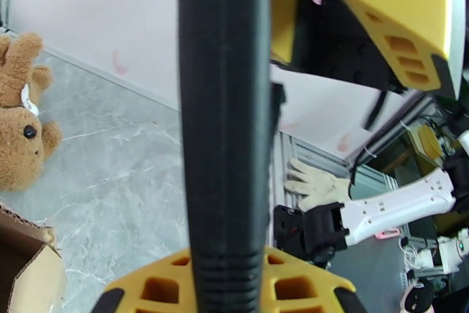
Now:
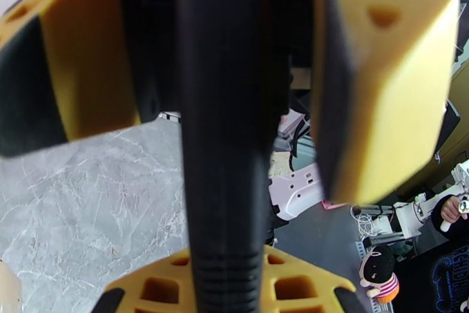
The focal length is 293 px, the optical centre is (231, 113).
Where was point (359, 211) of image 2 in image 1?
[406, 242]
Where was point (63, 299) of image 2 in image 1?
hidden
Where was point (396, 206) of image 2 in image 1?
[439, 241]
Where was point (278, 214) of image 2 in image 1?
[346, 237]
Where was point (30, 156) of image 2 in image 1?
[94, 156]
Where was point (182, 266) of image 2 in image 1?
on the gripper
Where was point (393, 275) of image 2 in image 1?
[431, 307]
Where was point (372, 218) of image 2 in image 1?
[417, 251]
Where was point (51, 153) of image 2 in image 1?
[117, 155]
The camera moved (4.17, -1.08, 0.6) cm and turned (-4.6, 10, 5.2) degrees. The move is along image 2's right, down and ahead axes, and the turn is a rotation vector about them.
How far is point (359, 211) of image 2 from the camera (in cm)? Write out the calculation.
Same point in image 1: (406, 242)
Lens distortion: too large to triangulate
Estimated depth ≈ 79.2 cm
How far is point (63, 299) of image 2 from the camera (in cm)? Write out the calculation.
Same point in image 1: hidden, so can't triangulate
Estimated depth ≈ 27.9 cm
